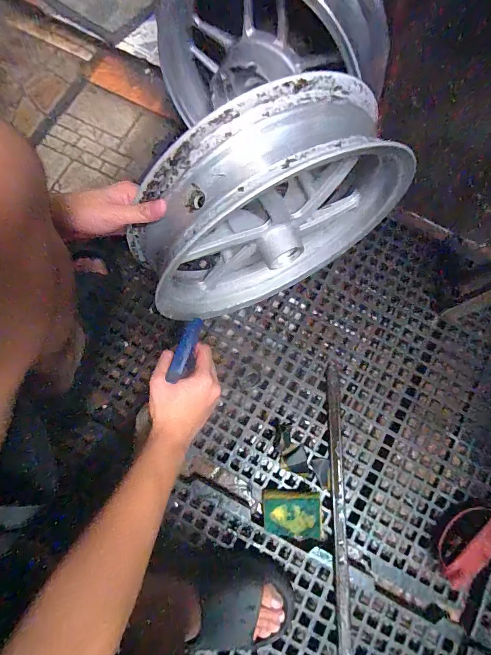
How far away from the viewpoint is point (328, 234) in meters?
0.609

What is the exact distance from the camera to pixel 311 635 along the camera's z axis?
1.844 feet

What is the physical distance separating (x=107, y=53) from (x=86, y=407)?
0.855 meters

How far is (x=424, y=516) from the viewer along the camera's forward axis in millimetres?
604

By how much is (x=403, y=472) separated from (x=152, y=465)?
48.1 cm

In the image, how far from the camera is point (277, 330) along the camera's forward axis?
2.232 ft

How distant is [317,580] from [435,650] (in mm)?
215

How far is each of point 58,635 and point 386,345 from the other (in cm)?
62.6

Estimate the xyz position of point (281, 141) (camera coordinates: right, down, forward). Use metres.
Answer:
(0.036, -0.185, 0.340)

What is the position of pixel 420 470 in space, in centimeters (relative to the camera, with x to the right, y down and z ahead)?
(32.2, 26.2, 62.9)

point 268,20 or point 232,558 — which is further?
point 232,558

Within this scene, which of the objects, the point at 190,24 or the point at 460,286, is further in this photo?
the point at 460,286

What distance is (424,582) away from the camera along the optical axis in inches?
22.92

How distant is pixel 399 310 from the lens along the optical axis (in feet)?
2.260

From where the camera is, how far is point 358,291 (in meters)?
0.690

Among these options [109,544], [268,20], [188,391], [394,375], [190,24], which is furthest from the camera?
[394,375]

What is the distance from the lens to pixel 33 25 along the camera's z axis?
86.6 centimetres

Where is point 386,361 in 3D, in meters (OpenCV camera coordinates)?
(0.277, 0.066, 0.672)

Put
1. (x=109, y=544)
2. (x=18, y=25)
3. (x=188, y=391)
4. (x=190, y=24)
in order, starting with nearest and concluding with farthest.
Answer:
(x=109, y=544) → (x=188, y=391) → (x=190, y=24) → (x=18, y=25)

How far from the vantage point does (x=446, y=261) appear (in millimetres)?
700

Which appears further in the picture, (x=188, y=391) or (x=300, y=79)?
(x=188, y=391)

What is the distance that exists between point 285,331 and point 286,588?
44.1 centimetres

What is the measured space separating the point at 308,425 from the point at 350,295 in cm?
26.9
